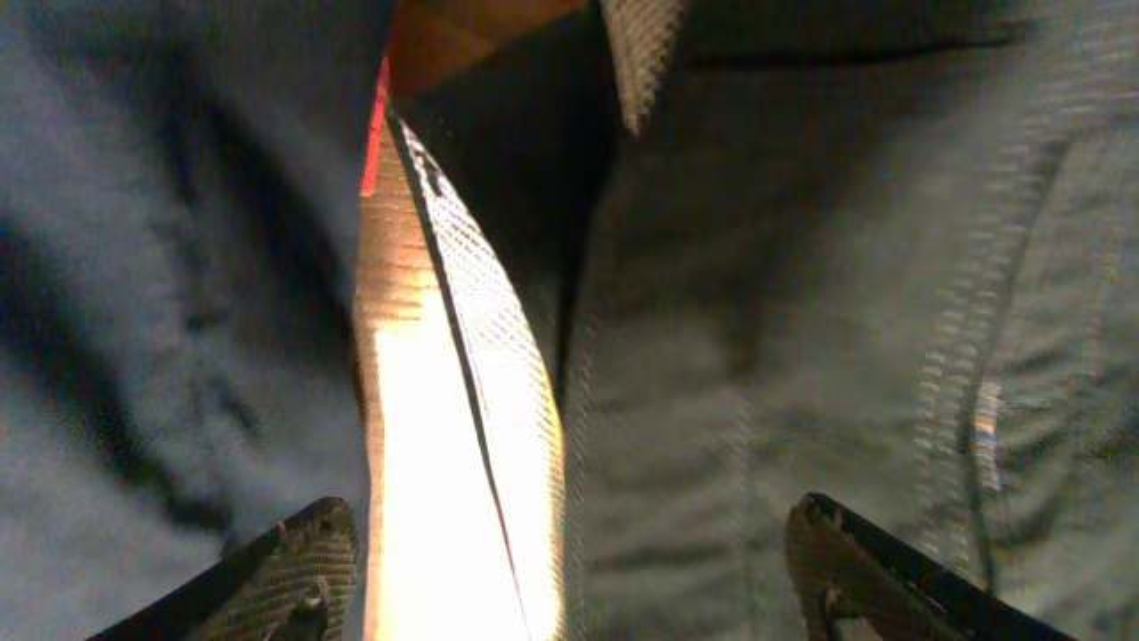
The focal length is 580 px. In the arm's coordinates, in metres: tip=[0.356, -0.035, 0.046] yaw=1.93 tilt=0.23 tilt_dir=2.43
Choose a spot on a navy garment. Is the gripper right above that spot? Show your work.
Navy garment: pixel (187, 105)
Going straight down, the gripper lands at: (529, 389)
Gap right in the picture ≈ -0.053 m
Gap up in the picture ≈ 0.065 m
Picture right, in the arm's axes = (cos(yaw), sin(yaw)) = (cos(1.93), sin(1.93)) = (-0.352, 0.936)
Picture up, in the arm's axes = (-sin(yaw), cos(yaw)) = (-0.936, -0.352)
Move = gap right × picture right + gap up × picture up = -0.053 × (-0.352, 0.936) + 0.065 × (-0.936, -0.352) = (-0.042, -0.072) m
New position = tip + move = (0.356, -0.035) + (-0.042, -0.072) = (0.314, -0.107) m
Length of the move = √((-0.042)² + (-0.072)²) = 0.083 m
Lined up (within 0.02 m)? 0.083 ≥ 0.02, so no
